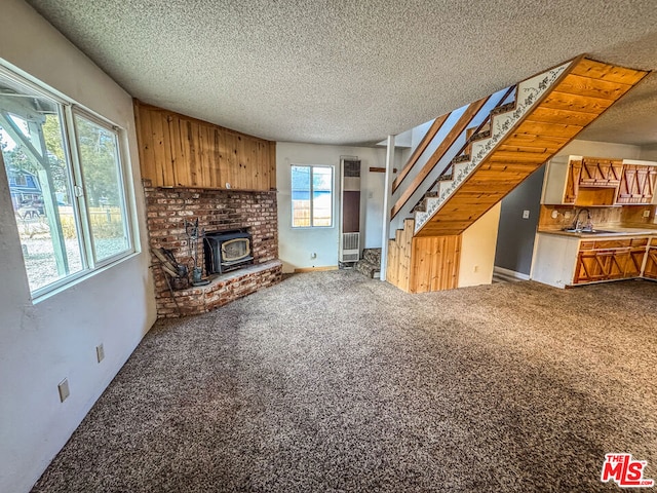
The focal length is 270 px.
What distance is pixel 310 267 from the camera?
533 centimetres

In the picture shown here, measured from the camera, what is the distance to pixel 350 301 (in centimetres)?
373

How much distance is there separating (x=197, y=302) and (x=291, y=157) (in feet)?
9.53

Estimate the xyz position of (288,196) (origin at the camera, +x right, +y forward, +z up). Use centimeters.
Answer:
(-72, 495, 91)

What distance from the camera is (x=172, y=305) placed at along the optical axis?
10.4 ft

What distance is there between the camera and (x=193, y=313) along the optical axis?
326cm

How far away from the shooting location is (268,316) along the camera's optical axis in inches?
128

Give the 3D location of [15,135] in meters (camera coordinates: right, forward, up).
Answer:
(-1.68, 1.46, 0.60)

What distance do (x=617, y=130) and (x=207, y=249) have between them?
6.26 m

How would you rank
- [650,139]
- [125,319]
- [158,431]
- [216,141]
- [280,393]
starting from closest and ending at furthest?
[158,431], [280,393], [125,319], [216,141], [650,139]

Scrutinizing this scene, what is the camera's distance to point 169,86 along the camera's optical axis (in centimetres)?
240

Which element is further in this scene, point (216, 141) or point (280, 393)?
point (216, 141)

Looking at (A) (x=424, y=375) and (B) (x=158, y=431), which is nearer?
(B) (x=158, y=431)

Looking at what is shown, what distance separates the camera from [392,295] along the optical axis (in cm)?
399

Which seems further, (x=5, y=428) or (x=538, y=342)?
(x=538, y=342)

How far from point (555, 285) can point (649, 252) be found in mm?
1907

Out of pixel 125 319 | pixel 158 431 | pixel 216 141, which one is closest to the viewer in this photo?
pixel 158 431

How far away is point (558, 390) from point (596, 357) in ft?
2.70

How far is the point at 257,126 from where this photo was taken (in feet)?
12.1

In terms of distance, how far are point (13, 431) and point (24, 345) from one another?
38cm

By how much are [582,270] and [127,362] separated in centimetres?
609

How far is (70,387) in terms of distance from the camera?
1.63m

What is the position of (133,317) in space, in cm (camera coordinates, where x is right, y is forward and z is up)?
(-182, 255, -67)
